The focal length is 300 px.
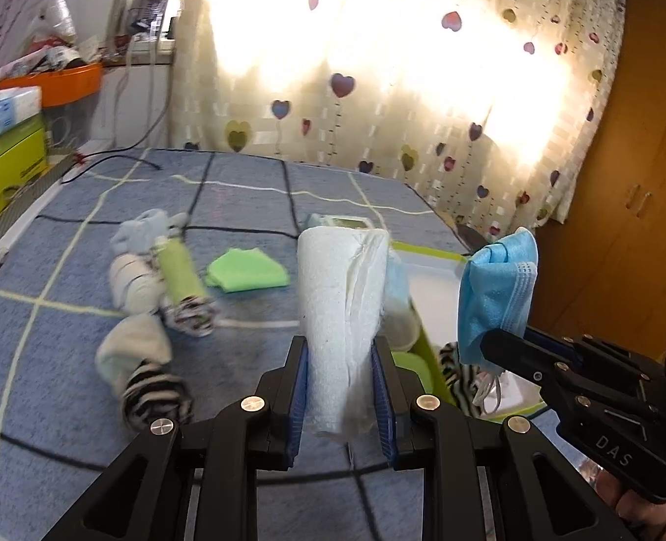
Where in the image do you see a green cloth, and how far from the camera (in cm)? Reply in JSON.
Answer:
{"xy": [245, 270], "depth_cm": 33.4}

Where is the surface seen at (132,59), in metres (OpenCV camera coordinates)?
(-0.492, -0.514, 0.479)

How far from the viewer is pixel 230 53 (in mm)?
506

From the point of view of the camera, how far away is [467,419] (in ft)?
0.233

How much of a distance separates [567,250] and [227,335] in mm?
1132

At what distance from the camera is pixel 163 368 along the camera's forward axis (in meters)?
0.226

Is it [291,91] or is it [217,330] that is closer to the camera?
[217,330]

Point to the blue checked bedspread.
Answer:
(67,431)

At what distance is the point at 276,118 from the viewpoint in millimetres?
607

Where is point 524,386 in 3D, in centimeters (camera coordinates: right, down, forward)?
(25.4, 15.4, 32.2)

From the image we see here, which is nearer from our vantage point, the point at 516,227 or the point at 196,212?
the point at 196,212

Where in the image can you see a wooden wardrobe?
[643, 174]

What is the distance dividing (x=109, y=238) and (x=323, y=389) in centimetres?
37.0

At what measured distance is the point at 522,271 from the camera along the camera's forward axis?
11.7cm

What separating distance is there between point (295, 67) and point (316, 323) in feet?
2.224

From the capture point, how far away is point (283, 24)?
1.652ft

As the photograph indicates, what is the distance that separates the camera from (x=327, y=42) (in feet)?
1.881

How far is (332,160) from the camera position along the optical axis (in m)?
0.787

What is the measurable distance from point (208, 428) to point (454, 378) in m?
0.256

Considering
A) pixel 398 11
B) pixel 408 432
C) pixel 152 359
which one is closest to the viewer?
pixel 408 432

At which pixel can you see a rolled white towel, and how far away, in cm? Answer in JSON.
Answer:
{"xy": [338, 302], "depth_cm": 12.4}
